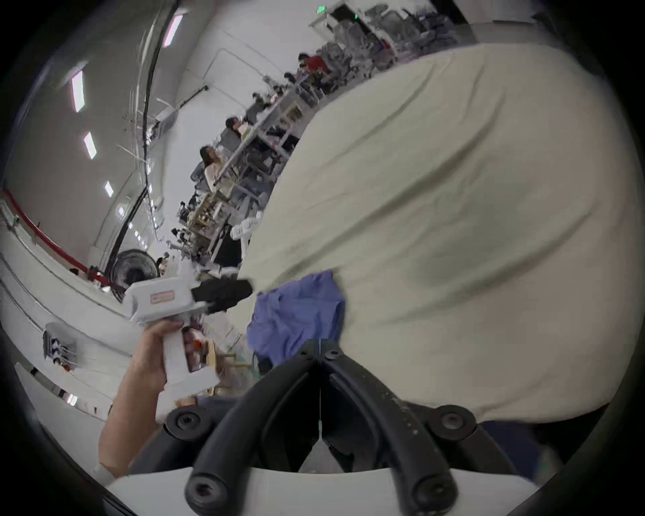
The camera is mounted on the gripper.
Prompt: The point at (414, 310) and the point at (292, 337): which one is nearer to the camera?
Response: the point at (414, 310)

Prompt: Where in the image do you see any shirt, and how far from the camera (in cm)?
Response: (295, 309), 37.9 centimeters

